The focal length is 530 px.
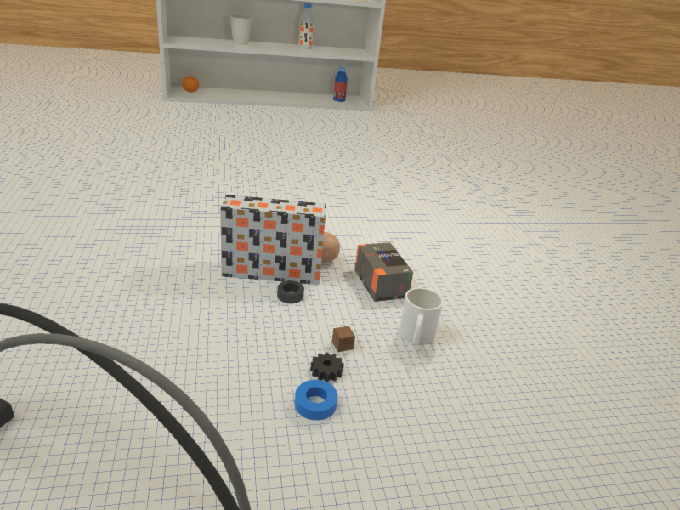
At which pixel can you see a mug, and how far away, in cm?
[421,316], 90.9 cm

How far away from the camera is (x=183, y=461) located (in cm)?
69.8

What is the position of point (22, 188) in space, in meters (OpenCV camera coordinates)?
(-0.791, -0.166, 1.332)

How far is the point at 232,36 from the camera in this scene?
220.4cm

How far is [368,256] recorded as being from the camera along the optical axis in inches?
42.55

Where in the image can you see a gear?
(326, 366)

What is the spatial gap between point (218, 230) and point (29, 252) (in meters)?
0.385

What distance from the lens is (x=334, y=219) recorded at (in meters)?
1.350

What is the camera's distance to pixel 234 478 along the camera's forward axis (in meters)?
0.514

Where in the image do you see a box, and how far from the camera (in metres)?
[272,239], 1.034 metres

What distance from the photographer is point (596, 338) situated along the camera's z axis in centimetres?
102.1

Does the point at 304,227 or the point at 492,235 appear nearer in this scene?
the point at 304,227

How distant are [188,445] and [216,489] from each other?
5.4 centimetres

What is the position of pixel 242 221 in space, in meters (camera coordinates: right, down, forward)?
(-0.185, -0.064, 1.015)

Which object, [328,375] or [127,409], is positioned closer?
[127,409]

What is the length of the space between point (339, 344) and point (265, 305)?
0.183 metres

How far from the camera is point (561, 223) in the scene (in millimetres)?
1463

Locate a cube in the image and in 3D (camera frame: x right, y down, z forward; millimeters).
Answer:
[343,338], at (6, 141, 903)

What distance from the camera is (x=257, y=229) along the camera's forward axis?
102.3cm

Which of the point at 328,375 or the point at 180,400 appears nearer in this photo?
the point at 180,400

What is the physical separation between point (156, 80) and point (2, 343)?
2.053m
